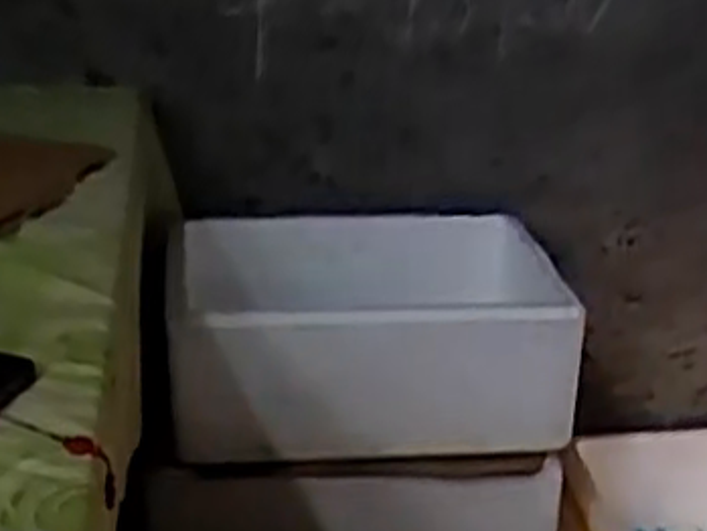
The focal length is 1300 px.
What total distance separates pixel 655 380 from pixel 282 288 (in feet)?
1.902

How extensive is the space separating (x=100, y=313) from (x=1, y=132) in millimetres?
395

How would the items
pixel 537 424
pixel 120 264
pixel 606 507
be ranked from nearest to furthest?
pixel 120 264 → pixel 537 424 → pixel 606 507

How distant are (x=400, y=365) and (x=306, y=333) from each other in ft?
0.333

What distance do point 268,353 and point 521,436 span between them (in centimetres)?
27.6

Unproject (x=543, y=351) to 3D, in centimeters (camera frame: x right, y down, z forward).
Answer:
(18.7, 8.5, 127.3)

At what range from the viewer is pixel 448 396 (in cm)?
124.2

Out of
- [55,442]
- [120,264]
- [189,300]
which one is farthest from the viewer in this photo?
[189,300]

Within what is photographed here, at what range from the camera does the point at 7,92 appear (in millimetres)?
1203

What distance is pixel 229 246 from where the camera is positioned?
140.6cm

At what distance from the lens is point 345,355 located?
1196 mm

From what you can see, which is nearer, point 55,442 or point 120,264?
point 55,442

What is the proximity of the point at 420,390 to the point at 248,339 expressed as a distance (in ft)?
0.586

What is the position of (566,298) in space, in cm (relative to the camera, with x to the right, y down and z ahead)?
(21.3, 3.4, 129.9)

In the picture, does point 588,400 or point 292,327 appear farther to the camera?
point 588,400

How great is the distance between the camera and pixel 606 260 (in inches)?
64.89

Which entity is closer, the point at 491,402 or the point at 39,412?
the point at 39,412

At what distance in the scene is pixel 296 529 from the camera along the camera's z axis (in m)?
1.222

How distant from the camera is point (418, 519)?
4.174 ft

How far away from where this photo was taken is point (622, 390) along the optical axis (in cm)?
170.2

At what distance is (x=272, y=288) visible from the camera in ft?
4.611

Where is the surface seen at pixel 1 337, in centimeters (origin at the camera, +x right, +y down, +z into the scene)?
(-21.7, 4.5, 80.4)

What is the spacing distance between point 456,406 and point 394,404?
0.207ft
